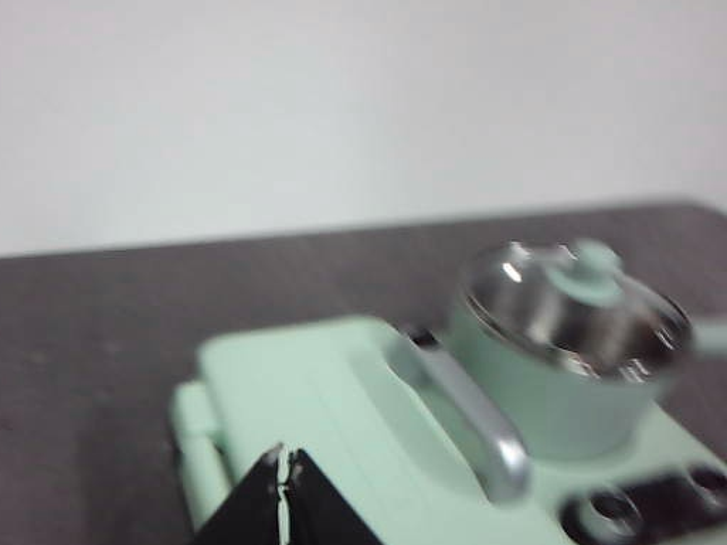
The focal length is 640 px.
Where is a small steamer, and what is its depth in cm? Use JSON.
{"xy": [571, 367], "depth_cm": 40.5}
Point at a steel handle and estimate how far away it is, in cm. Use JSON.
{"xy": [465, 409], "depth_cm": 39.4}
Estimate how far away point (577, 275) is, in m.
0.44
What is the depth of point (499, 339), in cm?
42.9
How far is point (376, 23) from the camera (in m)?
0.73
